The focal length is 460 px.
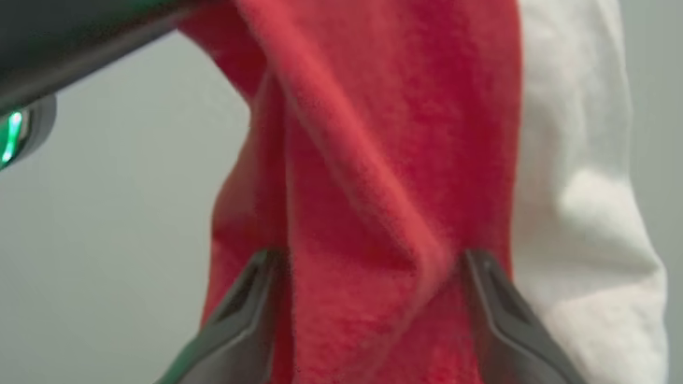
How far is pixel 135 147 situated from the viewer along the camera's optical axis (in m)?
0.564

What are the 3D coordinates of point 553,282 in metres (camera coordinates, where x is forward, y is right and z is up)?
(0.111, 0.053, -0.023)

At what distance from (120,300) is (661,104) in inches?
27.60

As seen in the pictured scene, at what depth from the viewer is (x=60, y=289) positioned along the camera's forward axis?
1.757 feet

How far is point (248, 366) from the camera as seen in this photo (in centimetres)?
8.4

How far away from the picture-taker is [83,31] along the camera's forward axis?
0.210 ft

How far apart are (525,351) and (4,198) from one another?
0.550 m

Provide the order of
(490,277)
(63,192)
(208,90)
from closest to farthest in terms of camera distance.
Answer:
(490,277)
(63,192)
(208,90)

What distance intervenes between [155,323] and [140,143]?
0.258 m

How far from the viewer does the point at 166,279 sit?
25.27 inches

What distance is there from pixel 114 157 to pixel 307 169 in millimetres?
526

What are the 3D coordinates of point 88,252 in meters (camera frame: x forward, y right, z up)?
(0.551, -0.303, -0.073)

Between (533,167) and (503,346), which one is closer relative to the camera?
(503,346)

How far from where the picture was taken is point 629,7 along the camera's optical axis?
0.503 metres

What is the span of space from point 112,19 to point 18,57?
1.3 centimetres

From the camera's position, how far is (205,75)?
0.610 metres

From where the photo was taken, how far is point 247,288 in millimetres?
97

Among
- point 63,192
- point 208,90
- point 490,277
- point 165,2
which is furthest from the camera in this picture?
point 208,90

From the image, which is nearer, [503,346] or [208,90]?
[503,346]

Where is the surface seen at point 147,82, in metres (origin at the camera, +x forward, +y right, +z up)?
(0.557, -0.230, 0.129)

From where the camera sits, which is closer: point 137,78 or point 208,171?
point 137,78

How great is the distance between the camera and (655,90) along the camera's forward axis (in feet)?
1.678

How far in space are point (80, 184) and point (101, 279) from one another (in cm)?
12.5
